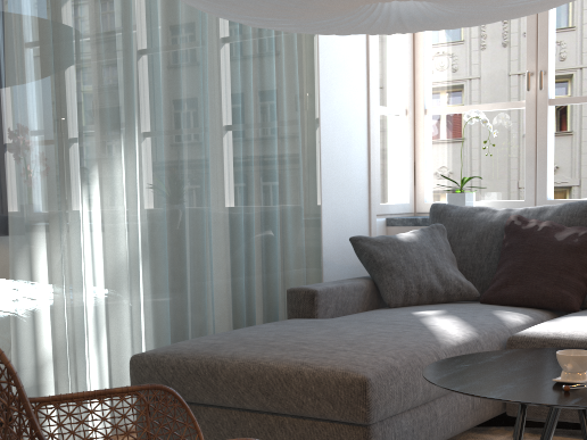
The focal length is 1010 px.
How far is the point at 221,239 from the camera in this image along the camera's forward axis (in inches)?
166

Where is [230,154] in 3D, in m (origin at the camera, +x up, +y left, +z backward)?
(0.27, 0.27, -4.26)

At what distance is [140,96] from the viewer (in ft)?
12.5

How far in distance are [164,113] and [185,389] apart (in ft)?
3.81

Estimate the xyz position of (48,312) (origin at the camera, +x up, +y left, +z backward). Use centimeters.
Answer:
(-31, 84, -341)

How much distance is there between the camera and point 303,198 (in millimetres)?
4714

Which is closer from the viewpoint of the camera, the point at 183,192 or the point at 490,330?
the point at 490,330

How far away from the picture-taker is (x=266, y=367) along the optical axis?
10.3 ft

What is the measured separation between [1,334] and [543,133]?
306 centimetres

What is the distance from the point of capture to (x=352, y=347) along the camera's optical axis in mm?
3282

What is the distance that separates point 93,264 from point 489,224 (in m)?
1.95

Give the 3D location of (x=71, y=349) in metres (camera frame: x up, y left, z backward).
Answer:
(-0.45, 0.78, -3.49)

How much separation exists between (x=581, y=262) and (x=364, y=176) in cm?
131

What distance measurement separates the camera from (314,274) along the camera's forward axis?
4793mm

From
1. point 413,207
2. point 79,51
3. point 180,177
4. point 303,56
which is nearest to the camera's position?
point 79,51

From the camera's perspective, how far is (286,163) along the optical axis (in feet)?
15.1

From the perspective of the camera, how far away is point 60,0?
350 cm

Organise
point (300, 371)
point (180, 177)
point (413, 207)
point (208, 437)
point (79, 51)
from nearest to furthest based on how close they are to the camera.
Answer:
point (300, 371) → point (208, 437) → point (79, 51) → point (180, 177) → point (413, 207)

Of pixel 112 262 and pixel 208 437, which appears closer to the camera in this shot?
pixel 208 437

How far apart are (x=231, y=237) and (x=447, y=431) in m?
1.36

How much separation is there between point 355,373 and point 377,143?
2464 mm

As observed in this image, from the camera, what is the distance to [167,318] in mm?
3919

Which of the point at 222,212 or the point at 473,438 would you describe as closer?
the point at 473,438
